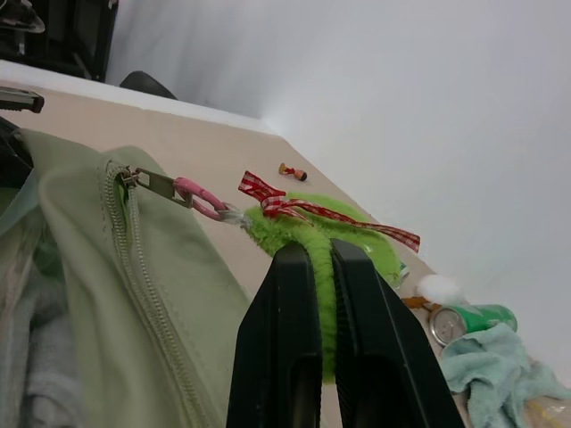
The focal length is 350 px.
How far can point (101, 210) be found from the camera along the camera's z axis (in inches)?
6.50

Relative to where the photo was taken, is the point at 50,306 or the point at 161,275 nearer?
the point at 161,275

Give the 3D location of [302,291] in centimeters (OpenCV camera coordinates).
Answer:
(0.4, 1.5, 6.9)

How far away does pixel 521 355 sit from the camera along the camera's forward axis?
1.529 feet

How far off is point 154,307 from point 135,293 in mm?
11

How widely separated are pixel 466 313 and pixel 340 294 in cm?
49.4

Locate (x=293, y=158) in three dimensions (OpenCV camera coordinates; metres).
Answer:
(0.026, -0.138, 0.897)

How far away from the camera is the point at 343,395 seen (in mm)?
68

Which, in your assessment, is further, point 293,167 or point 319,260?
point 293,167

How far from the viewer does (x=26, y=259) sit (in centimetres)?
21.4

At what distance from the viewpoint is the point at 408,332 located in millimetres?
65

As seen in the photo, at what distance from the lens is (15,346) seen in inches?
7.14

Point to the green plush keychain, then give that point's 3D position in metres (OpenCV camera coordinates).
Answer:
[285,228], at (0.001, 0.005, 0.101)

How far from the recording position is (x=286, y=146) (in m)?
0.96

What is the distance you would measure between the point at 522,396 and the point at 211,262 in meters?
0.46

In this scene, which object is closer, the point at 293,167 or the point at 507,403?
the point at 507,403

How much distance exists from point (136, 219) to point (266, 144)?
766 mm

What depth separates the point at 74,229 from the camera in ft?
0.55
